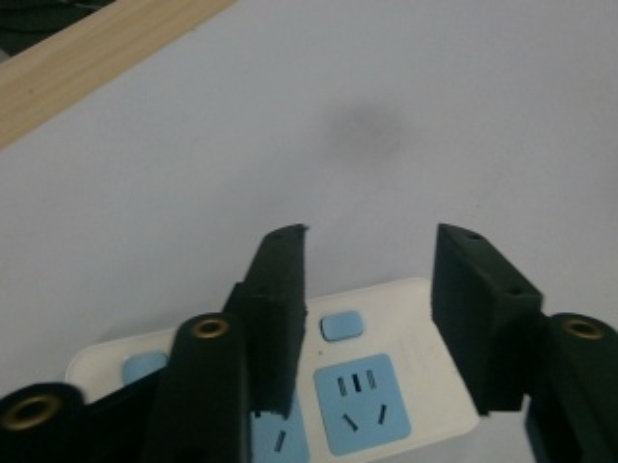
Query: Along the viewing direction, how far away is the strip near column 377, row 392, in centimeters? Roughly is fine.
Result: Depth: 17cm.
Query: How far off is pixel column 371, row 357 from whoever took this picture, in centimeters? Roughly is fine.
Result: 18cm, roughly.
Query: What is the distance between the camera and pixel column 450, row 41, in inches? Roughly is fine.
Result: Depth: 13in.
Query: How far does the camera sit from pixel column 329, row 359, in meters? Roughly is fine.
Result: I'd estimate 0.18m.
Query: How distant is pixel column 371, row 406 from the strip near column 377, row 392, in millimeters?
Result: Approximately 6mm.
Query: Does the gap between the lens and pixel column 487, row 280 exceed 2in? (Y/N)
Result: Y
